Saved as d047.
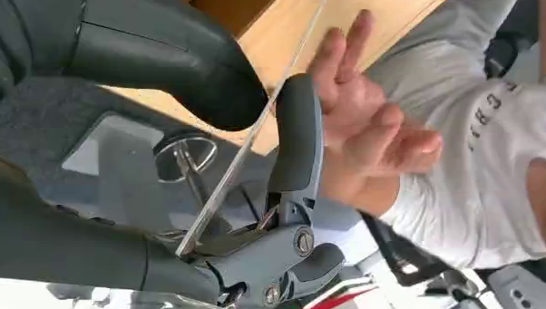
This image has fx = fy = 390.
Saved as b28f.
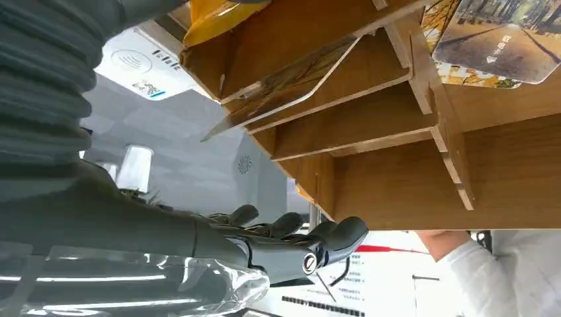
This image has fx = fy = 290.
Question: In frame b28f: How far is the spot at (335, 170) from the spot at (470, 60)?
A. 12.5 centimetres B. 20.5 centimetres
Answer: A. 12.5 centimetres

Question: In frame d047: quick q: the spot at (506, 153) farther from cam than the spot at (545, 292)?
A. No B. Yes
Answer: A. No

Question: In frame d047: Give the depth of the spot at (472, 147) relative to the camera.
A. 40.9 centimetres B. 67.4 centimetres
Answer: B. 67.4 centimetres

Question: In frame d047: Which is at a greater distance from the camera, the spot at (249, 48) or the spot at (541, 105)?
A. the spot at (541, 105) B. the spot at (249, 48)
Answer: A. the spot at (541, 105)

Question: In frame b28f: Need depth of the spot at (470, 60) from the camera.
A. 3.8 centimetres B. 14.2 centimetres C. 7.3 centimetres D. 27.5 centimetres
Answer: B. 14.2 centimetres

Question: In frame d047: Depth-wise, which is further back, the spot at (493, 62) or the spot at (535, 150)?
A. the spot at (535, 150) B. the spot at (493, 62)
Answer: B. the spot at (493, 62)

